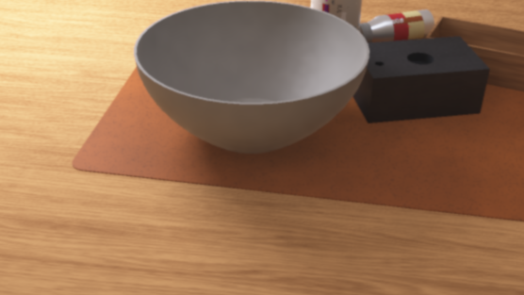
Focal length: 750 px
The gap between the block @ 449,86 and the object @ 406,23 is 8 centimeters.
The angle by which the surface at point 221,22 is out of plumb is 17 degrees.
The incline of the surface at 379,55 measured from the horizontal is 0 degrees.
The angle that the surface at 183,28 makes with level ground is 74 degrees.
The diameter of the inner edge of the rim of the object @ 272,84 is 24 centimeters.
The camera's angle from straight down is 57 degrees.
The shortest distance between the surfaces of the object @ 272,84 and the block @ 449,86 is 2 centimeters.
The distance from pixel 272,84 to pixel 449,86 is 20 centimeters.
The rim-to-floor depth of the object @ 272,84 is 9 centimeters.
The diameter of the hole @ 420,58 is 3 centimeters.
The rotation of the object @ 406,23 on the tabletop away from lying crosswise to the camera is 19 degrees.
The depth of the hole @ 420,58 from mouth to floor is 1 centimeter.
